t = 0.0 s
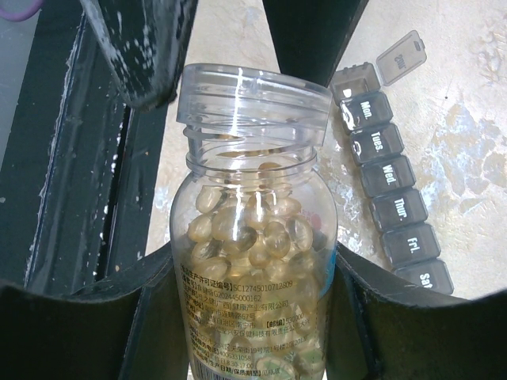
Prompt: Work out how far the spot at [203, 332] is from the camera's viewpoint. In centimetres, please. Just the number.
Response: 8.5

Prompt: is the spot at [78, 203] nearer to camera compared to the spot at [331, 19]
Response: No.

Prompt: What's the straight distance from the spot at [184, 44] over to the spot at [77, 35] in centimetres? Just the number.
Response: 33.0

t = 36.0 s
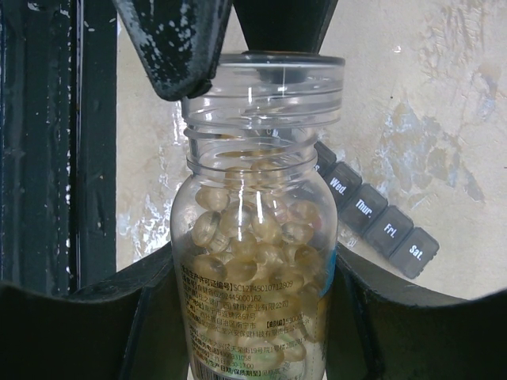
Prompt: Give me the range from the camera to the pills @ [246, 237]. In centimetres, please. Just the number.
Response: 7.4

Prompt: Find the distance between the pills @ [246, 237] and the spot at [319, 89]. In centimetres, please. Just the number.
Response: 3.8

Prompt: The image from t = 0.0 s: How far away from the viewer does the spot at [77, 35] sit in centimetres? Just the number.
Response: 31.1

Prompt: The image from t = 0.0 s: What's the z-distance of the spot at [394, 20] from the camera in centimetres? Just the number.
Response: 29.2

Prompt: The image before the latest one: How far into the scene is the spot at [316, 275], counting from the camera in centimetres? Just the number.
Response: 8.3

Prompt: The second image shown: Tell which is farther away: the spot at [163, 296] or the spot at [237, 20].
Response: spot at [237, 20]

